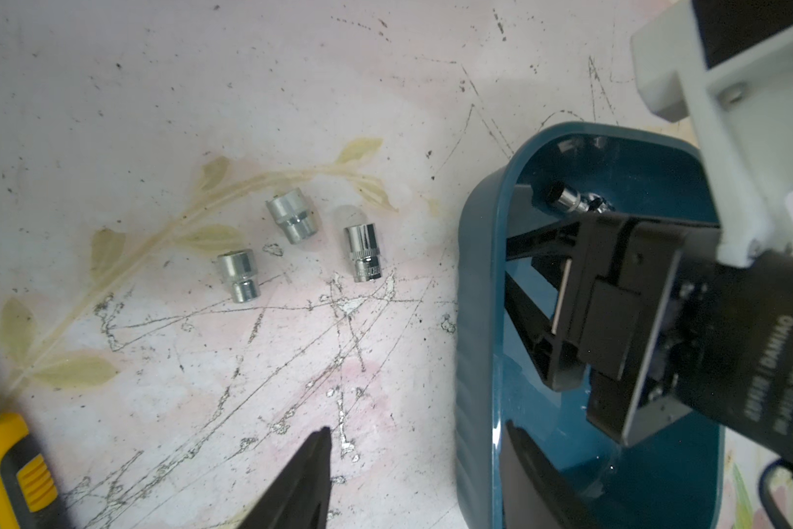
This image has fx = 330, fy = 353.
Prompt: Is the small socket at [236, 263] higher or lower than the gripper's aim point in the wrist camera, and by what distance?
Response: Go 0.7 inches up.

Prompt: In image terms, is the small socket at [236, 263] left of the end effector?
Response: yes

